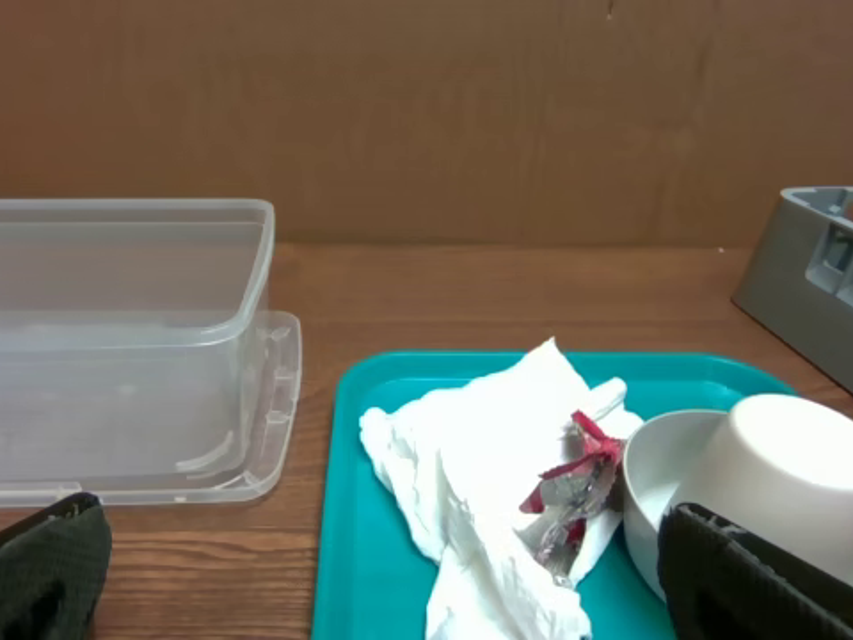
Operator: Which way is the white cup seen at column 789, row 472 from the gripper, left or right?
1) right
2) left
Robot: 1
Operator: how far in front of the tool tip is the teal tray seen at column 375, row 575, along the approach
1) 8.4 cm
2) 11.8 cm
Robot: 2
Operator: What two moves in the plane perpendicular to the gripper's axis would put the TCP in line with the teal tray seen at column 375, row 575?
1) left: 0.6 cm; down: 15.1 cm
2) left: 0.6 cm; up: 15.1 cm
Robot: 1
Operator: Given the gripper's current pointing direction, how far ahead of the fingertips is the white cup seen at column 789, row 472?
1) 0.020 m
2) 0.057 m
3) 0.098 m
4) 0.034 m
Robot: 3
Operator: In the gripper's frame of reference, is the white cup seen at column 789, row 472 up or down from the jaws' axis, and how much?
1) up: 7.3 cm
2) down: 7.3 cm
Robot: 2
